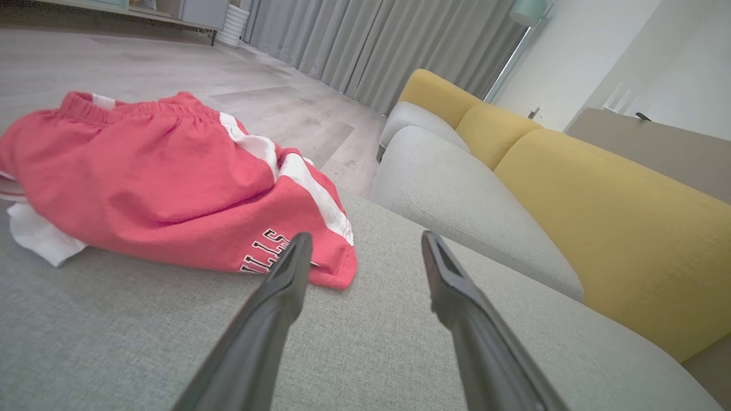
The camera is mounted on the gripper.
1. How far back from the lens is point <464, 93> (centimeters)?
261.0 cm
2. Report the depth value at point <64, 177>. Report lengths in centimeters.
17.5 cm
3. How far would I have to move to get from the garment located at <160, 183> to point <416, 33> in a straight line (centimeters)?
363.9 cm
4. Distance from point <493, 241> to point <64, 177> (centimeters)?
70.5 cm
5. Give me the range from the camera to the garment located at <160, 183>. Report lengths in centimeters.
19.2 cm
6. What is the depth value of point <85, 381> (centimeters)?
13.4 cm
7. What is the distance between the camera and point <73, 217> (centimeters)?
16.0 cm
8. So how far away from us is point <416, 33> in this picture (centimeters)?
310.3 cm
